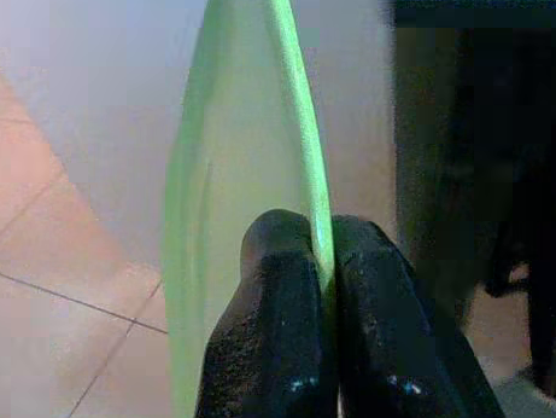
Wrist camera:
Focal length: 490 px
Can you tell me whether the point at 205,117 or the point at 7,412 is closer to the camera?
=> point at 205,117
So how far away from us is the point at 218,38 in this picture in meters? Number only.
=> 0.180
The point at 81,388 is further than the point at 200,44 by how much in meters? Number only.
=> 0.727
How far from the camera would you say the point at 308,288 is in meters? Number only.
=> 0.068
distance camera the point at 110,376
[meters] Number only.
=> 0.935
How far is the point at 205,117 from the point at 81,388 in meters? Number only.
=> 0.881
